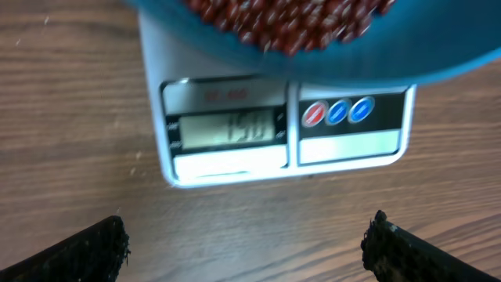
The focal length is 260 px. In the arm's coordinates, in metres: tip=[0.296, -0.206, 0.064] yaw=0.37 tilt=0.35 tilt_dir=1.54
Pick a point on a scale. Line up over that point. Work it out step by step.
Scale: pixel (249, 126)
Going straight down, the gripper lands at: (235, 184)
Error right in the image ≈ 0.007 m
Error up in the image ≈ 0.036 m
Image right, in the arm's axes = (cos(yaw), sin(yaw)) = (cos(0.37), sin(0.37)) = (0.932, 0.362)
Image up, in the arm's axes = (-sin(yaw), cos(yaw)) = (-0.362, 0.932)
Move = error right * image right + error up * image up = 0.007 * (0.932, 0.362) + 0.036 * (-0.362, 0.932) = (-0.007, 0.036) m
New position = tip + move = (0.296, -0.206) + (-0.007, 0.036) = (0.289, -0.170) m
Distance to move = sqrt((-0.007)^2 + 0.036^2) = 0.037 m
Lined up already (within 0.02 m)? 0.037 >= 0.02, so no
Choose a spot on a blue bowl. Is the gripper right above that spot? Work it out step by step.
Blue bowl: pixel (434, 39)
Going straight down, the gripper lands at: (235, 184)
Error right in the image ≈ 0.063 m
Error up in the image ≈ 0.070 m
Image right, in the arm's axes = (cos(yaw), sin(yaw)) = (cos(0.37), sin(0.37)) = (0.932, 0.362)
Image up, in the arm's axes = (-sin(yaw), cos(yaw)) = (-0.362, 0.932)
Move = error right * image right + error up * image up = 0.063 * (0.932, 0.362) + 0.070 * (-0.362, 0.932) = (0.033, 0.088) m
New position = tip + move = (0.296, -0.206) + (0.033, 0.088) = (0.329, -0.118) m
Distance to move = sqrt(0.033^2 + 0.088^2) = 0.094 m
Lined up (within 0.02 m)? 0.094 >= 0.02, so no
